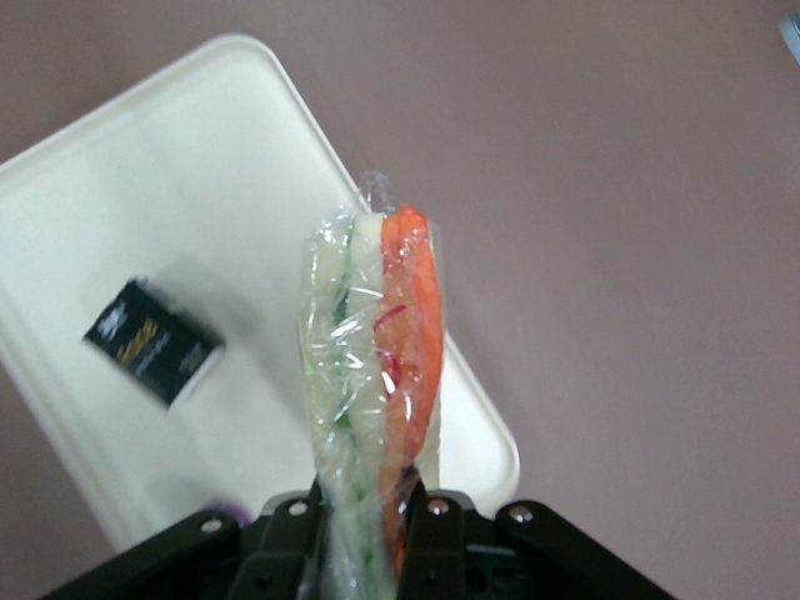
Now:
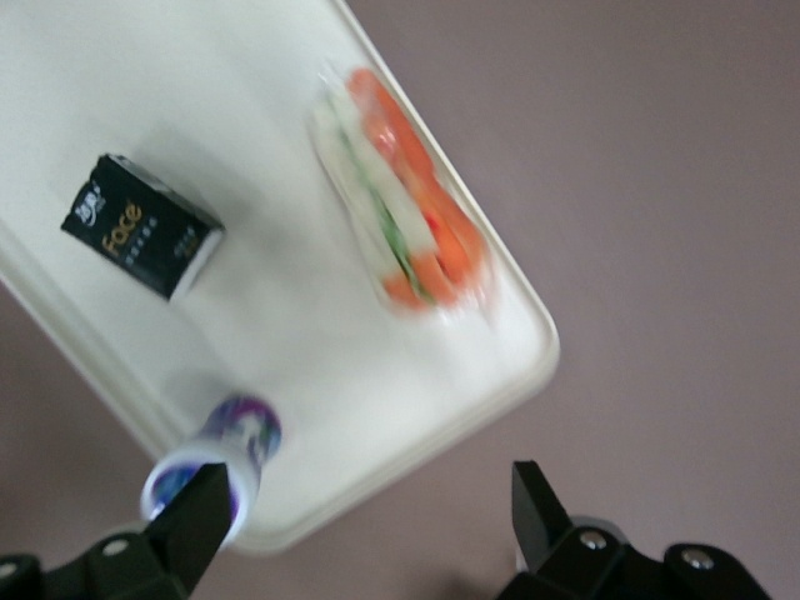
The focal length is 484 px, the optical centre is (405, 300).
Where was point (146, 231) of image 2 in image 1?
[158, 346]
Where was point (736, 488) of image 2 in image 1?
out of view
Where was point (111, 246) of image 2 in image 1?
[125, 358]
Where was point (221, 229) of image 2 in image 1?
[224, 346]
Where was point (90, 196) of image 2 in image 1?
[114, 313]
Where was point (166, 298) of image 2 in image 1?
[167, 405]
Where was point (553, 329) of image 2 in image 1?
[514, 451]
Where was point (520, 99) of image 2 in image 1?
[488, 252]
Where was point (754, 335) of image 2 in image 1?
[699, 467]
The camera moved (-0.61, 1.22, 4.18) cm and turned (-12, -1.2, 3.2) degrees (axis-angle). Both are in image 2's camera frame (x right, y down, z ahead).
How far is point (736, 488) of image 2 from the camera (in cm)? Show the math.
Same point in image 1: out of view, so can't triangulate
Estimated depth ≈ 34.2 cm
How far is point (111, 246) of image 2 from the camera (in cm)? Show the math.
Same point in image 1: (125, 358)
Lens distortion: small
Corrected for the turn = (125, 358) rotated by (12, 1.2, -3.2) degrees = (141, 271)
Disparity in x = 141 − 111 = 30 px
Pixels from centre = 141 − 405 = -264 px
Depth = (focal length × move right − pixels from centre × move ahead) ÷ disparity = (484 × (-0.61) − (-264) × 4.18) ÷ 30 = (-295.24 − (-1103.52)) ÷ 30 = 808.28 ÷ 30 = 26.9 cm
